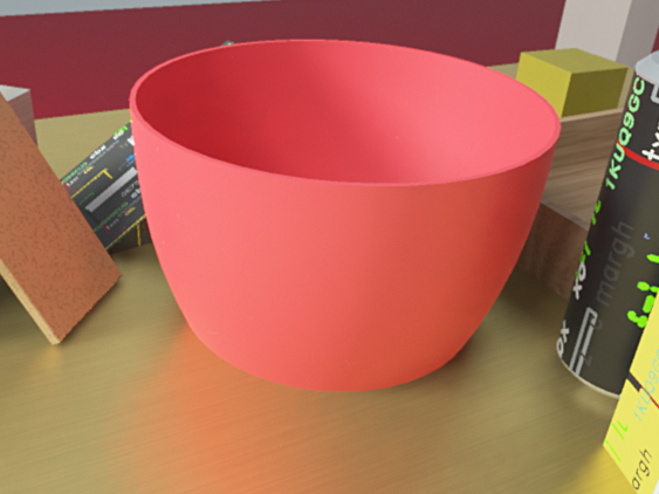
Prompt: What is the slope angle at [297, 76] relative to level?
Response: 87°

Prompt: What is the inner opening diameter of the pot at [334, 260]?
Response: 17 centimeters

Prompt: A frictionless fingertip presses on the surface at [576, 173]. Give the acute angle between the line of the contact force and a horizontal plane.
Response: 90°

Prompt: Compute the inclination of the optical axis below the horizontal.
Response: 31°

